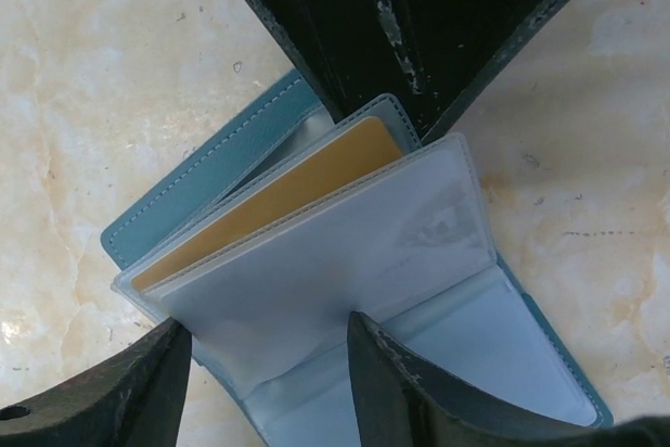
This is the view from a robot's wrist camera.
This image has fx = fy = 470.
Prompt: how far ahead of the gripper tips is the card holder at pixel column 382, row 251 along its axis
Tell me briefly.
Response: Roughly 6 millimetres.

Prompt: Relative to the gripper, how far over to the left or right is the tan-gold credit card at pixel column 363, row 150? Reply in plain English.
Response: For the tan-gold credit card at pixel column 363, row 150: 25 millimetres right.

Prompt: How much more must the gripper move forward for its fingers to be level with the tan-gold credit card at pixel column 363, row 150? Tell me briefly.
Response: 17 millimetres forward.

